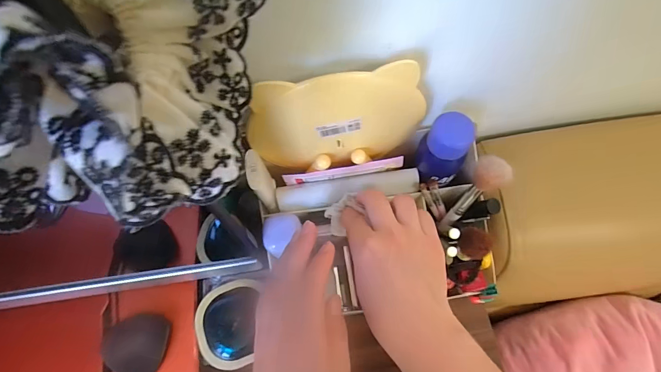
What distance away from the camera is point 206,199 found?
0.146m

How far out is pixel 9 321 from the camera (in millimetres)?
431

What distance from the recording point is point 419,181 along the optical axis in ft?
1.129

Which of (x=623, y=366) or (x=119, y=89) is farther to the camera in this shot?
(x=623, y=366)

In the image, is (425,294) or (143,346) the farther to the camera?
(143,346)

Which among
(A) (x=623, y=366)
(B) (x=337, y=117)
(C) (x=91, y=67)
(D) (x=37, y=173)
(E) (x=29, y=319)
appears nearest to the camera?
(C) (x=91, y=67)

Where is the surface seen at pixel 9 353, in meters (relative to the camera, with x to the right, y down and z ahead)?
(-0.386, 0.201, 0.424)

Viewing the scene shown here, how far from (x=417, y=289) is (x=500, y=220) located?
0.459 feet

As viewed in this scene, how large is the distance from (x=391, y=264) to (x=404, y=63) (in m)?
0.142

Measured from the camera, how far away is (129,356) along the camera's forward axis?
1.137ft

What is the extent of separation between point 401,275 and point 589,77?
0.939 meters

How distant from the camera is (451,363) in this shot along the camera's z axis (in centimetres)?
23.8

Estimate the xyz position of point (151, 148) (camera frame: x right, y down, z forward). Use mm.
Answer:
(-55, -12, 109)

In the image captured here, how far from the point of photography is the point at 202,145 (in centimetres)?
13.3

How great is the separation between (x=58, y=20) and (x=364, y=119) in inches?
8.39

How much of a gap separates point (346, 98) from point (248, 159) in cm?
10.9

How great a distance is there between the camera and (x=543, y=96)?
96.5 centimetres

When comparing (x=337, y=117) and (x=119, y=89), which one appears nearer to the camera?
(x=119, y=89)

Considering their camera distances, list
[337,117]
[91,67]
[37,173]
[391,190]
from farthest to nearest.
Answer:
1. [391,190]
2. [337,117]
3. [37,173]
4. [91,67]

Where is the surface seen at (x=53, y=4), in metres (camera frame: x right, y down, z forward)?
(-0.078, -0.051, 0.100)

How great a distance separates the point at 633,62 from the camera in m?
0.837

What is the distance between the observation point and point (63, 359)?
0.454 m

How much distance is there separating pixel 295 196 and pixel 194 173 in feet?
0.674
